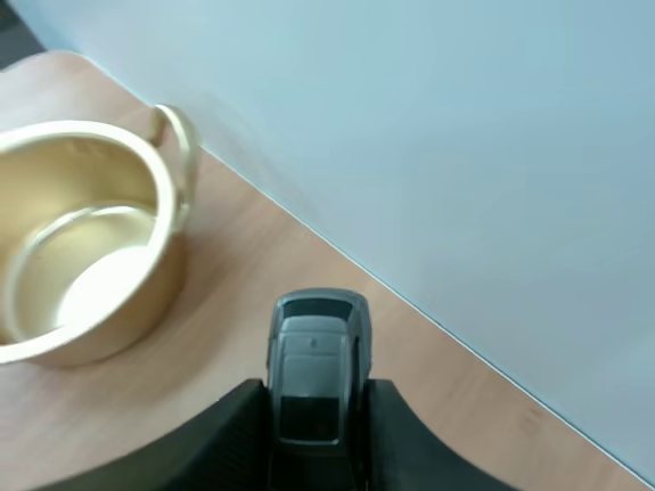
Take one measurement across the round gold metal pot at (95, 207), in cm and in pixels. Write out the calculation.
Actual span: about 14.8 cm
Edge pixels: (99, 123), (99, 358)
Apparent span = 358 - 123 = 235 px
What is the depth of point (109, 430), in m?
0.263
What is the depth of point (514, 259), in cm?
17.9
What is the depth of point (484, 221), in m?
0.176
